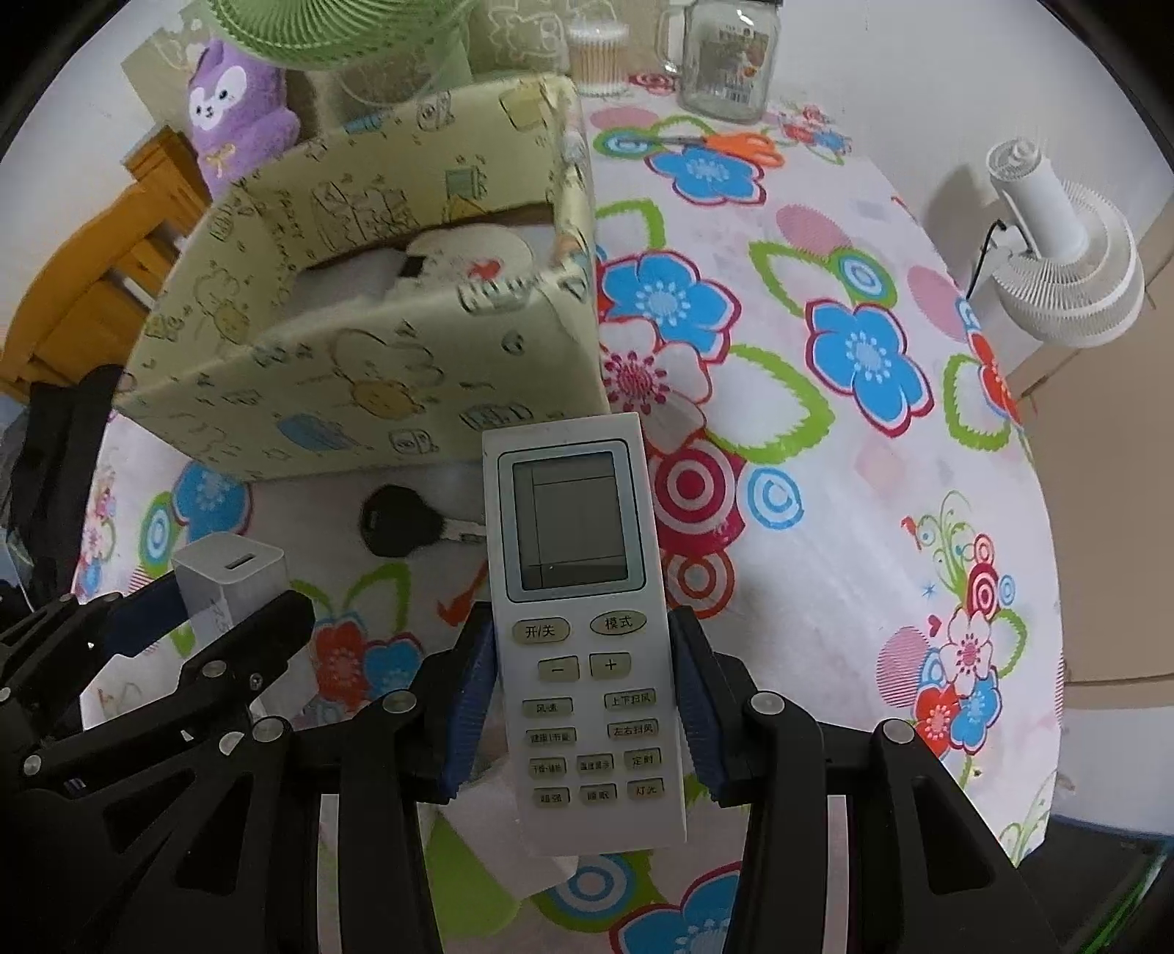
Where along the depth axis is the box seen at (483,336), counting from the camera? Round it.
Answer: 10cm
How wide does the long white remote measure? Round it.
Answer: 4cm
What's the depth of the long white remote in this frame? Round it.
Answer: 11cm
